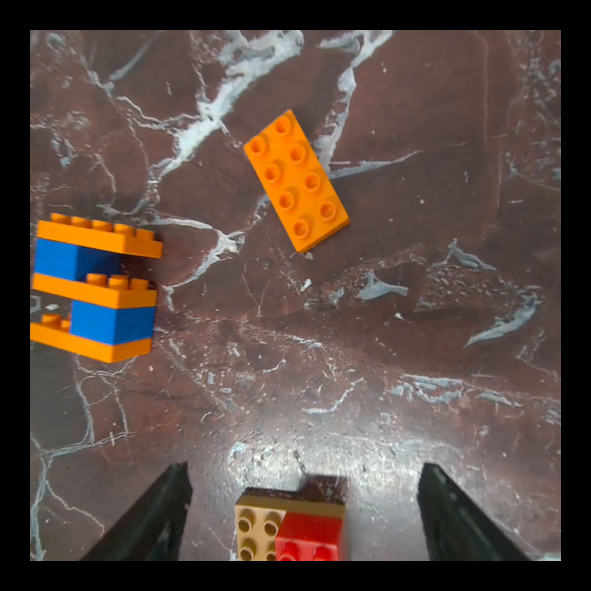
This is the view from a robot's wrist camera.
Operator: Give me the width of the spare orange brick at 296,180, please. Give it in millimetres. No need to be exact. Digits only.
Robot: 32
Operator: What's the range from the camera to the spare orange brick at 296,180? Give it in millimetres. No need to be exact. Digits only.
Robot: 165
